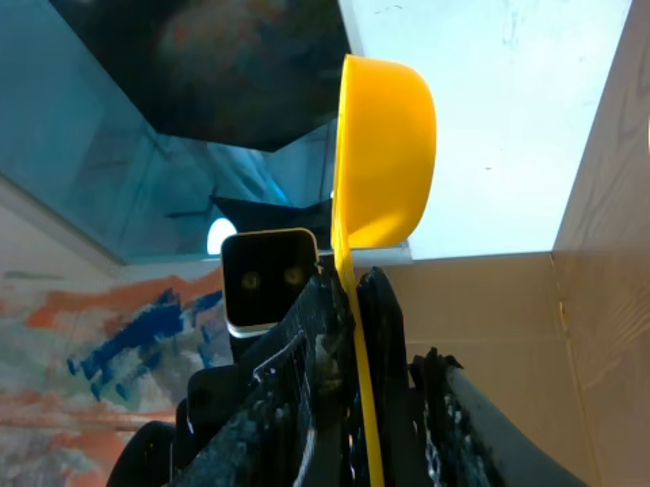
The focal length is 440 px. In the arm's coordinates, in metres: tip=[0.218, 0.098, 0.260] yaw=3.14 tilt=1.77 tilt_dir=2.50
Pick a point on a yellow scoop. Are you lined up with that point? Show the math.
Yellow scoop: at (385, 134)
Going straight down, the gripper lands at: (350, 402)
Gap right in the image: about 0.012 m
Gap up in the image: about -0.066 m (as if seen from straight overhead; perspective puts the point's pixel above the landing spot)
Image right, in the arm's axes = (cos(yaw), sin(yaw)) = (cos(3.14), sin(3.14)) = (-1.000, 0.002)
Image up, in the arm's axes = (-sin(yaw), cos(yaw)) = (-0.002, -1.000)
Move = gap right * image right + gap up * image up = 0.012 * (-1.000, 0.002) + (-0.066) * (-0.002, -1.000) = (-0.012, 0.066) m
Goal = tip + move = (0.218, 0.098) + (-0.012, 0.066) = (0.206, 0.164) m
Distance to move = sqrt((-0.012)^2 + 0.066^2) = 0.067 m
Lined up (within 0.02 m)? 0.067 >= 0.02, so no
